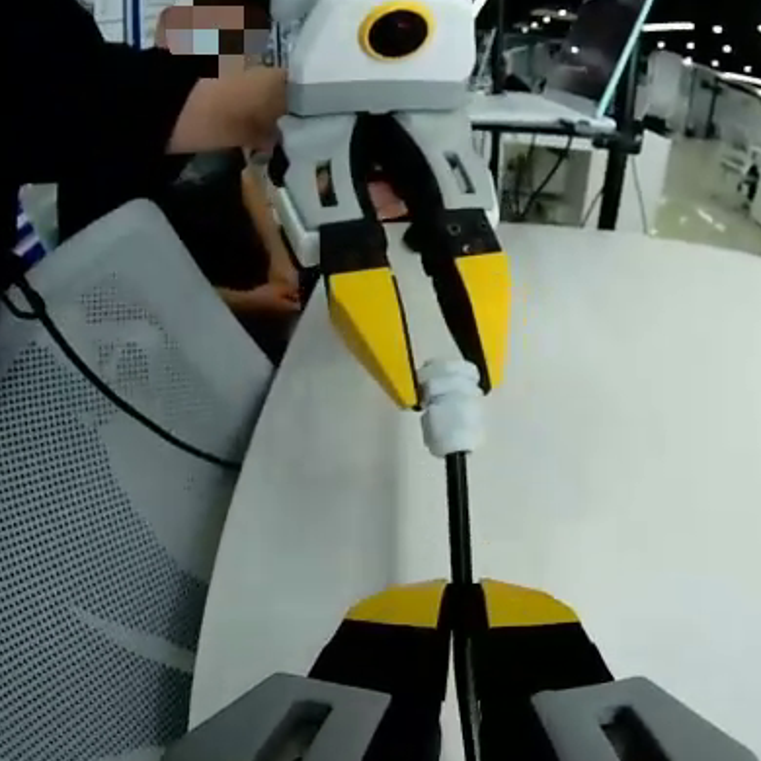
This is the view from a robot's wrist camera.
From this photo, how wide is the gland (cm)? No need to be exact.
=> Around 2 cm
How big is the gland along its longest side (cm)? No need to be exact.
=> Around 3 cm
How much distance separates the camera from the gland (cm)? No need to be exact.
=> Around 13 cm
